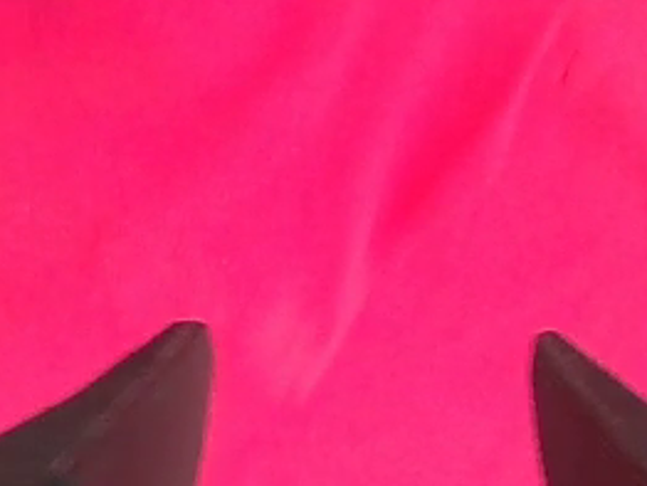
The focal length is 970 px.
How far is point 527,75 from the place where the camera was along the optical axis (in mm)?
238

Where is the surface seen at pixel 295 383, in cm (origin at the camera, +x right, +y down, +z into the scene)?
(-0.7, 3.7, 25.9)

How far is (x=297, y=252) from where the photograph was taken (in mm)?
233

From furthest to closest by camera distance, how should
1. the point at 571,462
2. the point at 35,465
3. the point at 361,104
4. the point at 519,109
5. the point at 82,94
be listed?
1. the point at 519,109
2. the point at 361,104
3. the point at 82,94
4. the point at 571,462
5. the point at 35,465

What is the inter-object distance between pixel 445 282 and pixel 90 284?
0.317 feet

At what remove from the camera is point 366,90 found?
0.728 ft

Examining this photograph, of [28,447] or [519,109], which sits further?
[519,109]

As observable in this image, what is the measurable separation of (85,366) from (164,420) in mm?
110

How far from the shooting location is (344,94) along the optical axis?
0.220 metres

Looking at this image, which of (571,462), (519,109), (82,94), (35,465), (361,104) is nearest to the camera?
(35,465)

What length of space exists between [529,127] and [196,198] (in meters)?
0.090

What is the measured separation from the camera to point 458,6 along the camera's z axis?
0.220 m

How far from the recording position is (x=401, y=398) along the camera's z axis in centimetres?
27.9

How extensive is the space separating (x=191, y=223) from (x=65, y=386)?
49 millimetres

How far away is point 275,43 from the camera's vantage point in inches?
8.16

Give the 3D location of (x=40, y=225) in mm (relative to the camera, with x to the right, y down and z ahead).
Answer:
(-58, -4, 204)

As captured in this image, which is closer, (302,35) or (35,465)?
(35,465)

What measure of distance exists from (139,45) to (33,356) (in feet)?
0.245

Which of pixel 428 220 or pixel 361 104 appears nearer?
pixel 361 104

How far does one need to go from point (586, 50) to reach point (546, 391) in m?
0.138

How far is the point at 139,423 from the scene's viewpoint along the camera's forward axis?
10.9 cm

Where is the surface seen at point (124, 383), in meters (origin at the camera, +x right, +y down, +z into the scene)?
(-0.023, 0.017, 0.116)

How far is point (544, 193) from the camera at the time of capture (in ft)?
0.861
